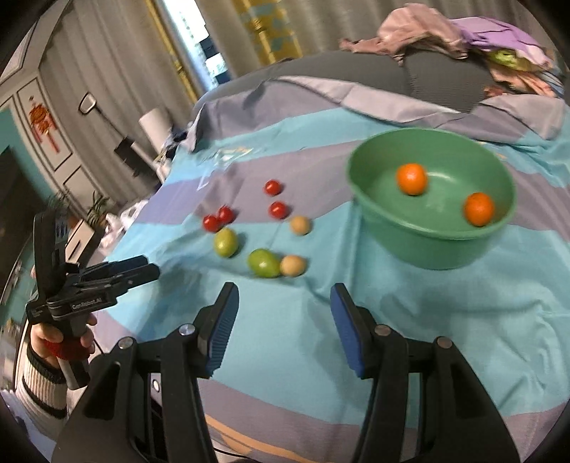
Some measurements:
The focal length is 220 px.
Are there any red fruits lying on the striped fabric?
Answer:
Yes, several small red fruits are lying on it.
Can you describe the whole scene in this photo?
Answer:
A large green bowl with two orange fruits inside sits on a bed with striped blue and grey covers. Several small red, green and tan fruits lie scattered on the covers near the black gripper fingers. On the left, a hand holds another black device, with curtains and a mirror behind it.
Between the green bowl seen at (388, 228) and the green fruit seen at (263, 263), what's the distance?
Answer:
5.5 in.
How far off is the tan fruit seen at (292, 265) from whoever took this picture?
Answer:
9.3 in.
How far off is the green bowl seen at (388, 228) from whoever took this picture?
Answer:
6.9 in.
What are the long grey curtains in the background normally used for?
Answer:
They are normally used to cover a window and block light.
